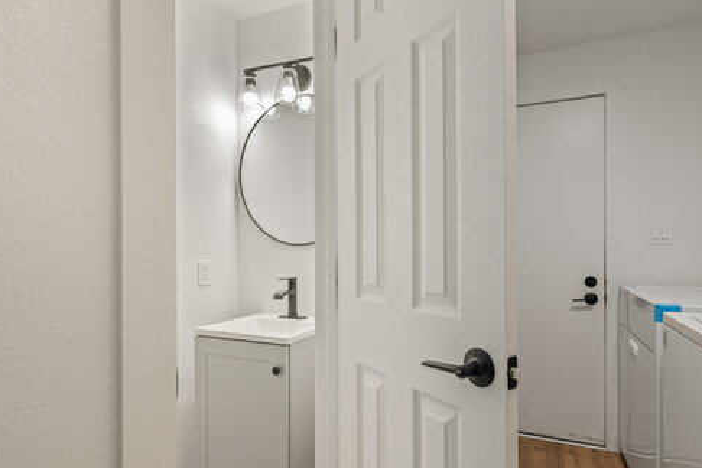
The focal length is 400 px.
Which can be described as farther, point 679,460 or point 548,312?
point 548,312

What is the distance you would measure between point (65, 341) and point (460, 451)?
70 cm

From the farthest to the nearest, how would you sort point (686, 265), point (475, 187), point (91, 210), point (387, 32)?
point (686, 265)
point (387, 32)
point (475, 187)
point (91, 210)

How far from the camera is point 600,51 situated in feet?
7.75

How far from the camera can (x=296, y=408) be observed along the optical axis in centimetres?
156

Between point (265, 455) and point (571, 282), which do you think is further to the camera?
point (571, 282)

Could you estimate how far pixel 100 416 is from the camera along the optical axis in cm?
62

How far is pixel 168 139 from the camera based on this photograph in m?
0.73

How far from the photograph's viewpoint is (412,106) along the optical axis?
917 millimetres

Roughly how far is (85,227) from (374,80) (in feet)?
2.48

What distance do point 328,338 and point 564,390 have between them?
1922 millimetres

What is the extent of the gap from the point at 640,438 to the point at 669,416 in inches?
19.6

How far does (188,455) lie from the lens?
191 centimetres

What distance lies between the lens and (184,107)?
6.51ft

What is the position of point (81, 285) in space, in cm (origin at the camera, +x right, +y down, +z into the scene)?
(-38, 8, 61)

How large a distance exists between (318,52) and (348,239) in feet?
2.03

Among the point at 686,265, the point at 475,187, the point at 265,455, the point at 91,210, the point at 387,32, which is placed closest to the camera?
the point at 91,210

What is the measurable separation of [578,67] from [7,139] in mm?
2797

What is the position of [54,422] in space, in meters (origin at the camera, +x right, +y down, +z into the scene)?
(-0.40, 0.26, 0.58)

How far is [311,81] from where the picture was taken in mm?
2061

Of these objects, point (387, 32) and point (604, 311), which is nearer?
point (387, 32)

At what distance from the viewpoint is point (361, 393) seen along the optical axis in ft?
3.58

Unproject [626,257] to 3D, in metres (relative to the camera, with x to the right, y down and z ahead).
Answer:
(1.65, 0.14, 2.23)
